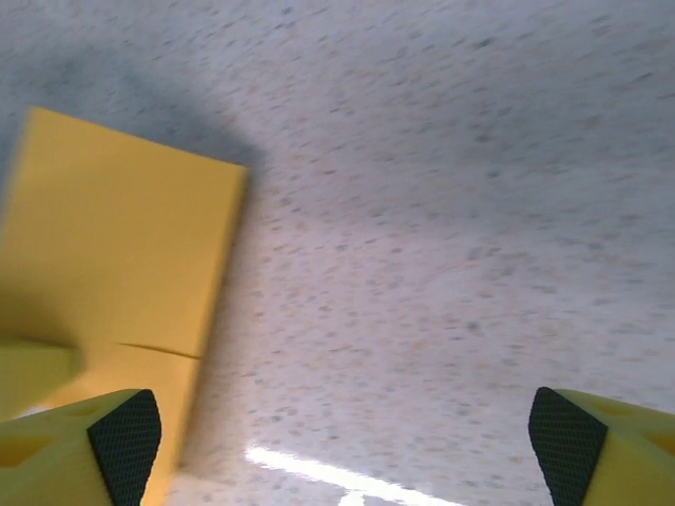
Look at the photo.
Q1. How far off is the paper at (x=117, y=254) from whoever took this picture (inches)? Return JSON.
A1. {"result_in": 7.7}

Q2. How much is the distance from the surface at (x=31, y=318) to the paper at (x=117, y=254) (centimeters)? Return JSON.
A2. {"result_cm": 4.8}

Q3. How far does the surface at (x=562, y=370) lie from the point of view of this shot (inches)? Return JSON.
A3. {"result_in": 6.7}

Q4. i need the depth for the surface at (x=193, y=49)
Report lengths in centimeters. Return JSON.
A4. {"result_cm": 24.7}

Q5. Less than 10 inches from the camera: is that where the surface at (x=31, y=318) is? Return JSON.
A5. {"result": true}

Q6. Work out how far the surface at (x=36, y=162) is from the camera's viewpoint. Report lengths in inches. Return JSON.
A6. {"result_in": 7.6}

